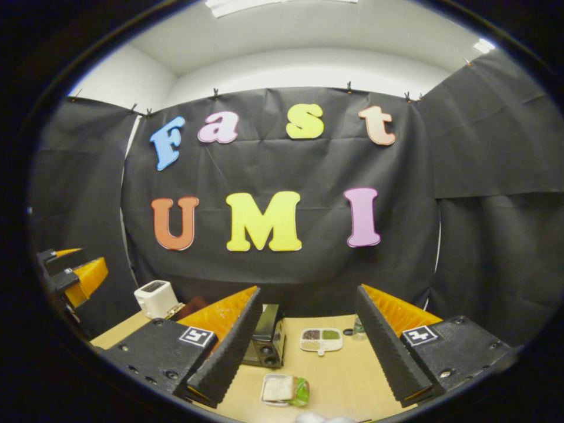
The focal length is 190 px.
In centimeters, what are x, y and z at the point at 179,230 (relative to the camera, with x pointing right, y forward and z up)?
(-53.3, 86.3, -10.3)

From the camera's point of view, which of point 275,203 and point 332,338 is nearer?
point 332,338

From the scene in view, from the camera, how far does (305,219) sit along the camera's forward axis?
0.832 metres

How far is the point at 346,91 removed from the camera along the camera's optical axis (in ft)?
2.814

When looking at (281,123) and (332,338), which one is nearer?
(332,338)

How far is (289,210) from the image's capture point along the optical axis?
845mm

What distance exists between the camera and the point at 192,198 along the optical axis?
2.844 ft

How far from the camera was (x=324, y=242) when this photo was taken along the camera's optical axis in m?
0.809

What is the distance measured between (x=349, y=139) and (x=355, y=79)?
605 millimetres

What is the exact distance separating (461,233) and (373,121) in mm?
790

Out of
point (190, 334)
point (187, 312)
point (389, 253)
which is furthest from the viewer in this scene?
point (389, 253)

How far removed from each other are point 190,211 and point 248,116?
2.097 ft

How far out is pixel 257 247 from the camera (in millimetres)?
841

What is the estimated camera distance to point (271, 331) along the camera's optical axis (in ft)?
1.411

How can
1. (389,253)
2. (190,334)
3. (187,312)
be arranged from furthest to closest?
(389,253) > (187,312) > (190,334)

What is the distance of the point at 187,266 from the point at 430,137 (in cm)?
154.0

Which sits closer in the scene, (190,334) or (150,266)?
(190,334)

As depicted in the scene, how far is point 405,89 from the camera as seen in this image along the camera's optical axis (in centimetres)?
82.0

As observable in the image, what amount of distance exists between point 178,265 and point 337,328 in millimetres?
843

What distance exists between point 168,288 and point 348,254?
90.3 centimetres

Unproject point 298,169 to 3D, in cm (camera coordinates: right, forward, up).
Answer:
(7.5, 85.0, 22.1)

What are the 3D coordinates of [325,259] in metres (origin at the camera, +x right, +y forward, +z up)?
(0.190, 0.801, -0.244)

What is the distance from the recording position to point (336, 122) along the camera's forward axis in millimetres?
848
